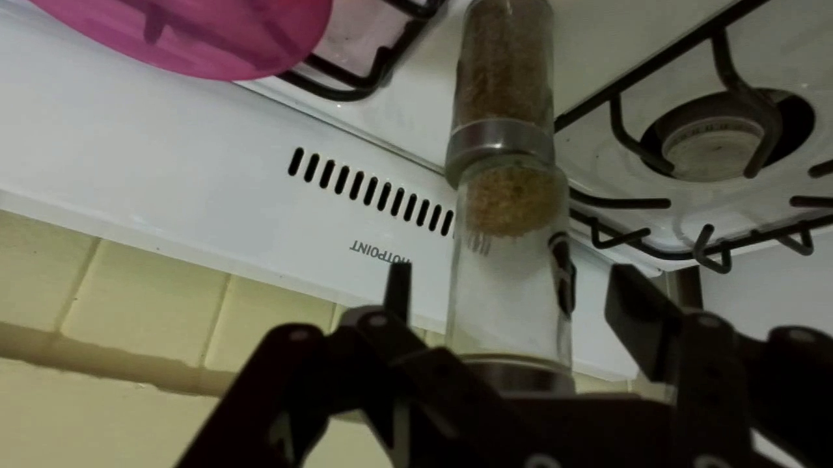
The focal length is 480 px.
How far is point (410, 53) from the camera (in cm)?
26.0
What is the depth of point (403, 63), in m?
0.267
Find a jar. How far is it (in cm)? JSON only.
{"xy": [510, 283], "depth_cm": 16.0}
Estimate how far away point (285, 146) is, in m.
0.301
